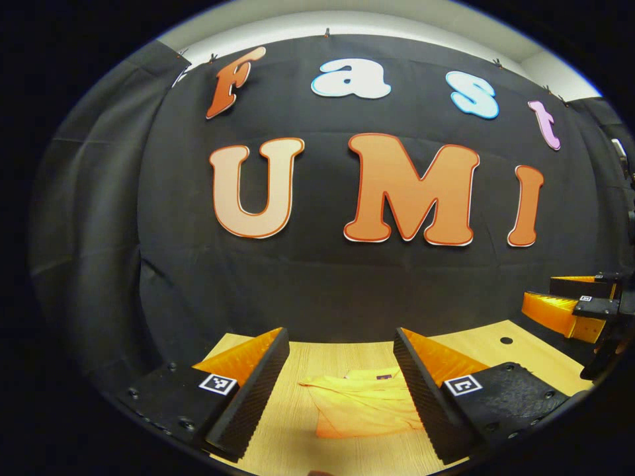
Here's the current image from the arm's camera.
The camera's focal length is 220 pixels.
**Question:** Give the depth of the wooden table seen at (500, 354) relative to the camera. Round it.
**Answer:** around 38 centimetres

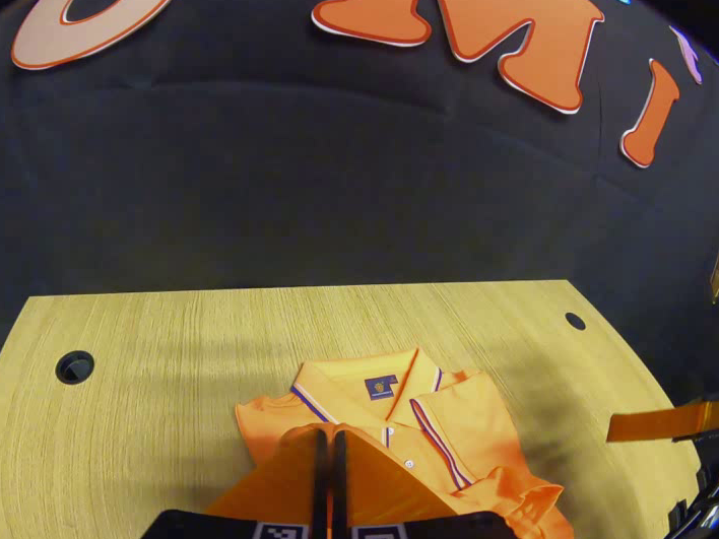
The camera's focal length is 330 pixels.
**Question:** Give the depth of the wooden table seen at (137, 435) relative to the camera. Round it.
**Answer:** around 23 centimetres

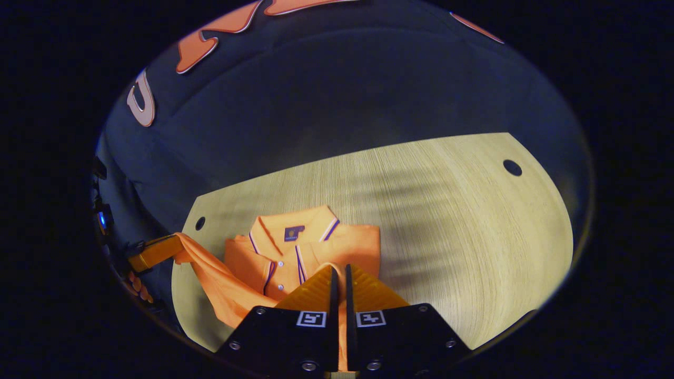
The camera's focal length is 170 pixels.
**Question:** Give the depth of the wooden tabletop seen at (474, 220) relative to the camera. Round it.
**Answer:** around 19 centimetres

